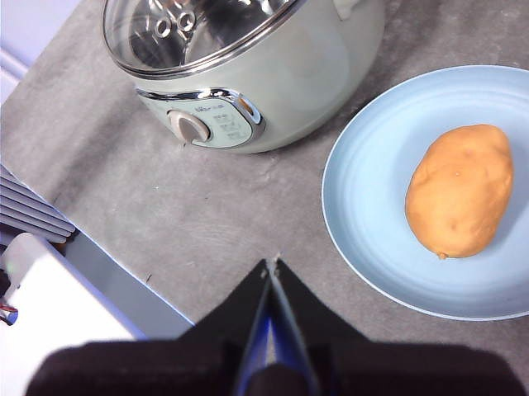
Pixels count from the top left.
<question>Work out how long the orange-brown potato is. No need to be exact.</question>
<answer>~9 centimeters</answer>
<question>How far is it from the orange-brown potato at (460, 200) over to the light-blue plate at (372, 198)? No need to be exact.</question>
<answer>~9 centimeters</answer>
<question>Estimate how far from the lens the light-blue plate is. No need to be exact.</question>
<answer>~32 centimeters</answer>
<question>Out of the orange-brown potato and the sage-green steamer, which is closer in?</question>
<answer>The orange-brown potato</answer>
